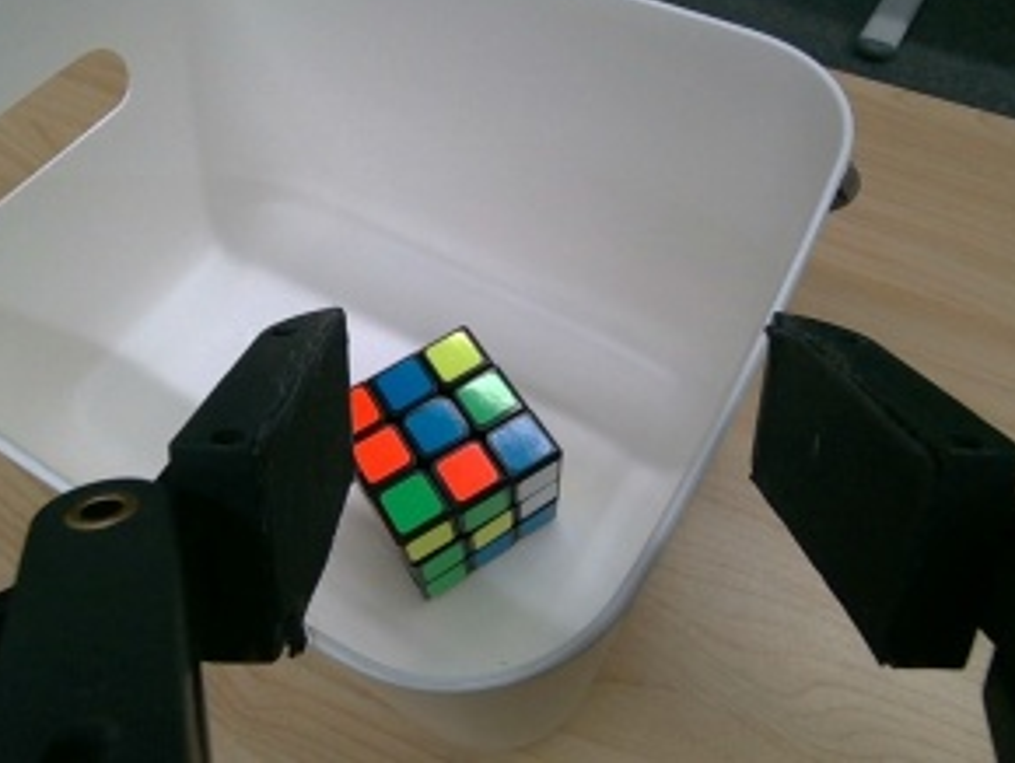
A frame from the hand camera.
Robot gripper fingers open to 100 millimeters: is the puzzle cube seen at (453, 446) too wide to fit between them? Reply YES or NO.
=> NO.
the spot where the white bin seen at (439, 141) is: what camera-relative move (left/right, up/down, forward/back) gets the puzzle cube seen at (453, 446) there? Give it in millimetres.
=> left 9, up 112, forward 69
